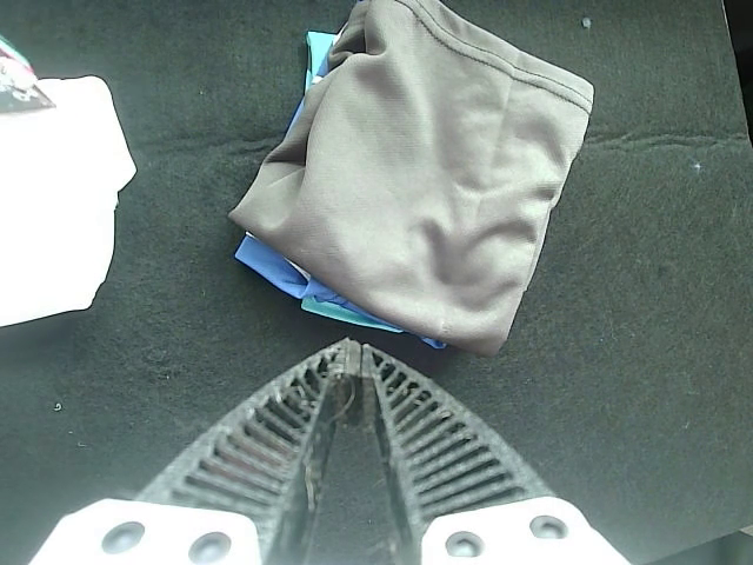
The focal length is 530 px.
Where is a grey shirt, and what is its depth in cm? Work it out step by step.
Position in the image: (435, 200)
Opposite edges: (354, 302), (497, 38)
Size in the image = sqrt((497 - 354)^2 + (302 - 38)^2) = 300 px
Actual size: about 17.1 cm
Depth = focal length * actual size / size in the image = 530 * 17.1 / 300 = 30.2 cm
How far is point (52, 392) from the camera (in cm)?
27.6
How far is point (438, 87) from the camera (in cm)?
30.0
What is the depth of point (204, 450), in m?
0.09
